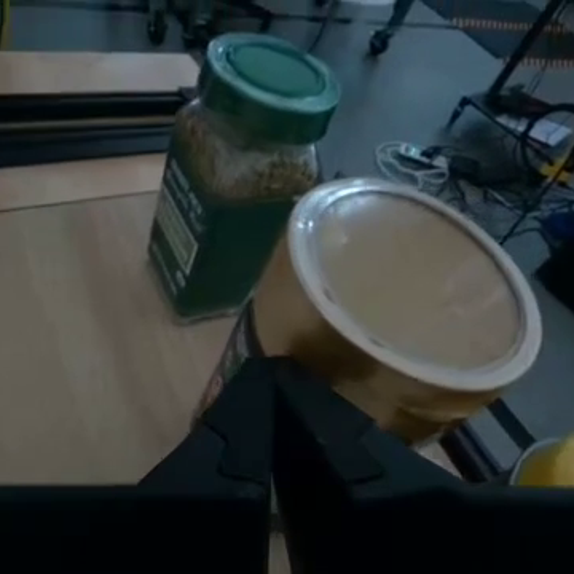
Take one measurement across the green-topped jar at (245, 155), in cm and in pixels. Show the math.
Actual size ≈ 11.1 cm
Edge pixels: (209, 316), (273, 38)
Size in the image = √((273 - 209)² + (316 - 38)²) = 285 px
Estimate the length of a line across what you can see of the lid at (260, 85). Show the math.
Actual size ≈ 4.2 cm
Edge pixels: (203, 66), (334, 110)
Size in the image = √((334 - 203)² + (110 - 66)²) = 138 px
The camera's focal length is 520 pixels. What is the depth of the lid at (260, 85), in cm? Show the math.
Distance from the camera = focal length × actual size / size in the image = 520 × 4.2 / 138 = 15.8 cm
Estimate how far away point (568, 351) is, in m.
1.664
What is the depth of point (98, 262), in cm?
23.7
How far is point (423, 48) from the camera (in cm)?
298.8
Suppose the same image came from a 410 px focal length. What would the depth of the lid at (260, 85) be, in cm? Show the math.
Distance from the camera = focal length × actual size / size in the image = 410 × 4.2 / 138 = 12.5 cm
